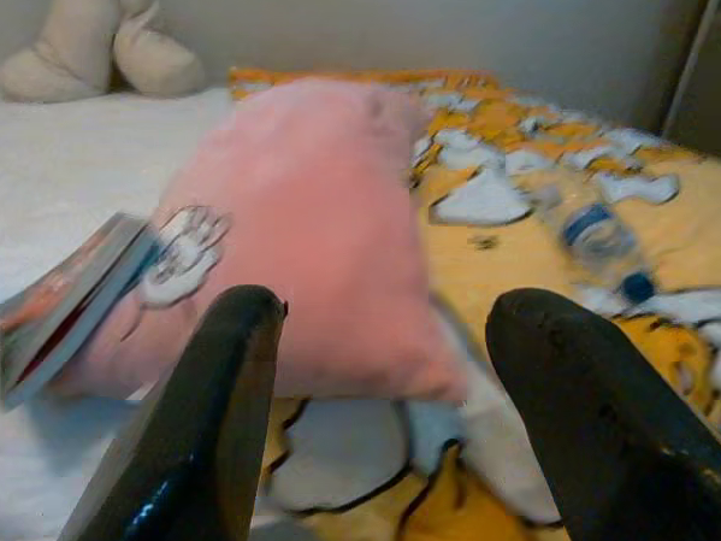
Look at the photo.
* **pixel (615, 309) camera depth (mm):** 442
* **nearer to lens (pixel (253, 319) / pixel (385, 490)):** pixel (253, 319)
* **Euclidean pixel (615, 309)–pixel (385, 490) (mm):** 261
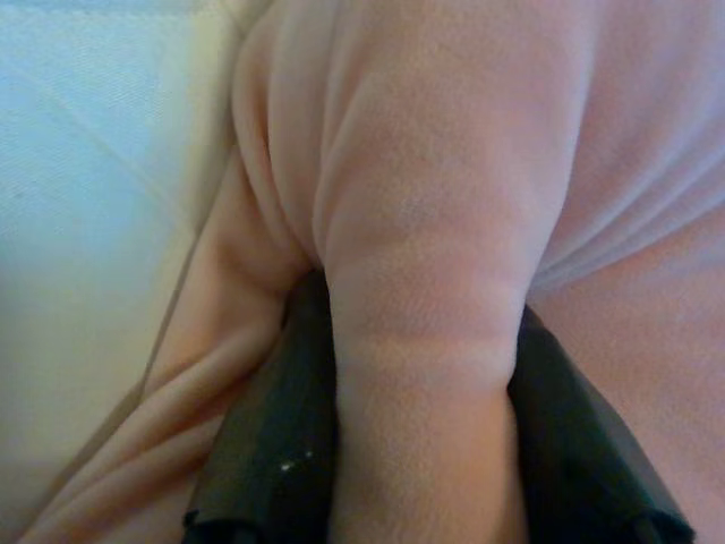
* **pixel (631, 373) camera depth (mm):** 94
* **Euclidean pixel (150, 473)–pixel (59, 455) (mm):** 19
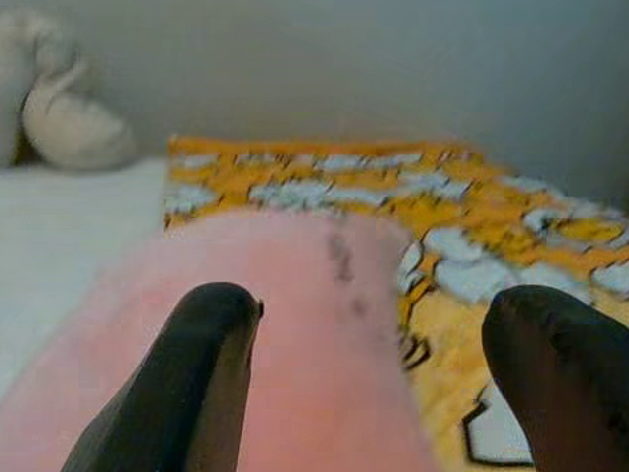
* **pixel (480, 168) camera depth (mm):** 1178
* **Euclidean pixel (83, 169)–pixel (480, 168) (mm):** 827
